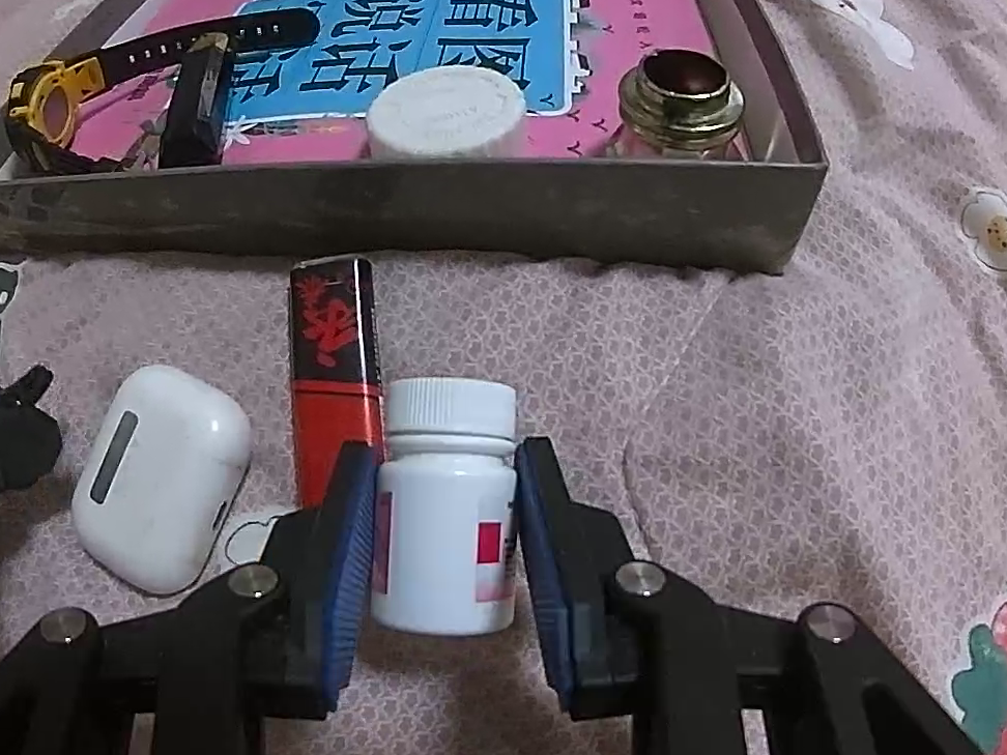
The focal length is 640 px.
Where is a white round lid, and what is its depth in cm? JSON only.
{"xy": [449, 111], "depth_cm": 18.6}
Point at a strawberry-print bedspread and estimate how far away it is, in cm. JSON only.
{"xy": [920, 357], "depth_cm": 13.9}
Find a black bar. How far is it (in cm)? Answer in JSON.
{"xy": [199, 99], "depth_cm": 20.6}
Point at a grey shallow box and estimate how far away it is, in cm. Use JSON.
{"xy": [393, 203], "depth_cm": 16.6}
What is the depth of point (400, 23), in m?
0.258
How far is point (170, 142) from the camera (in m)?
0.197
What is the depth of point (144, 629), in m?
0.069
